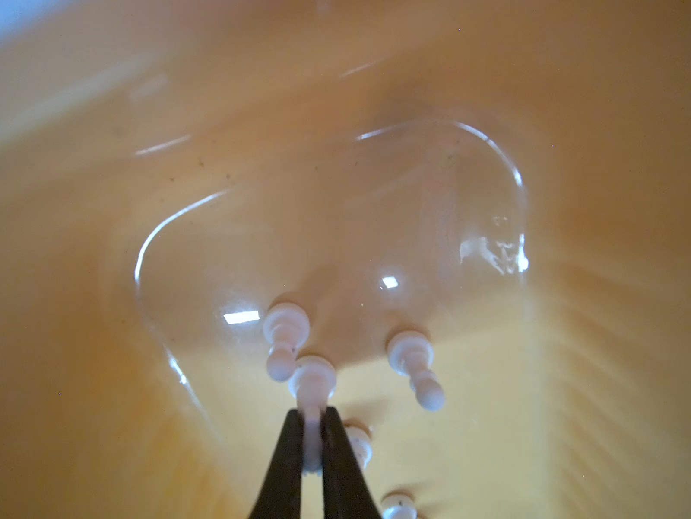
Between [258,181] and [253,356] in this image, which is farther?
[253,356]

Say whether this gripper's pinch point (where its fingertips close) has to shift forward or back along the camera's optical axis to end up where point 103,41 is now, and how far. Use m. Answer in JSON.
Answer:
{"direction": "back", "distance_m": 0.026}

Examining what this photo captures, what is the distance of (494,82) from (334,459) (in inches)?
3.82

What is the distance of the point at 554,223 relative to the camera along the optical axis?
9.3cm

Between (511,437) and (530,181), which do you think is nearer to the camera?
(530,181)

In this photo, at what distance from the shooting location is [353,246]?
0.092 m

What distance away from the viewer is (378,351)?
0.108m

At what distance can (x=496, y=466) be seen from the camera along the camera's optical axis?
0.452 feet

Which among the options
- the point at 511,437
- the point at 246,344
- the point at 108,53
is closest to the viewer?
the point at 108,53

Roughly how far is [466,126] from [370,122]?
1.01 inches

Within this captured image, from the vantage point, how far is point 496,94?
79 mm

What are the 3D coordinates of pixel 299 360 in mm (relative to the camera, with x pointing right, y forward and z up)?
(-18, 105, -34)

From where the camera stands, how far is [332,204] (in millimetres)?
86

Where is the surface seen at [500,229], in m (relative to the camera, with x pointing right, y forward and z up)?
(0.046, 0.095, 0.009)

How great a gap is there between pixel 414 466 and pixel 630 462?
0.071 metres

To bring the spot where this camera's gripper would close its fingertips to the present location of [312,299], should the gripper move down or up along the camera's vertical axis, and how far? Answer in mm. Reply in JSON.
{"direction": "up", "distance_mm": 37}

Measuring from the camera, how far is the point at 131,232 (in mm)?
79

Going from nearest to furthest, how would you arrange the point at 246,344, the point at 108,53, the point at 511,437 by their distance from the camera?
the point at 108,53
the point at 246,344
the point at 511,437

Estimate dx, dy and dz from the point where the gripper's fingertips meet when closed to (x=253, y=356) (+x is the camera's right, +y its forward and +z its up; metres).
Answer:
(-0.021, 0.009, 0.017)

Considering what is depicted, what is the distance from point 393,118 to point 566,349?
0.306 ft

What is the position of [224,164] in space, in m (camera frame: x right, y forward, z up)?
(-0.035, 0.078, 0.025)

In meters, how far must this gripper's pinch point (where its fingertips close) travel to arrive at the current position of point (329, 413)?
0.012

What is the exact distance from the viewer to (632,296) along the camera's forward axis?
82 mm

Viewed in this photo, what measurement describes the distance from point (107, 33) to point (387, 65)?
0.072 m

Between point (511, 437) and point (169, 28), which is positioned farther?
point (511, 437)

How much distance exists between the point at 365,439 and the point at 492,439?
0.054 meters

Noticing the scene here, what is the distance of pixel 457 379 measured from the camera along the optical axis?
116 mm
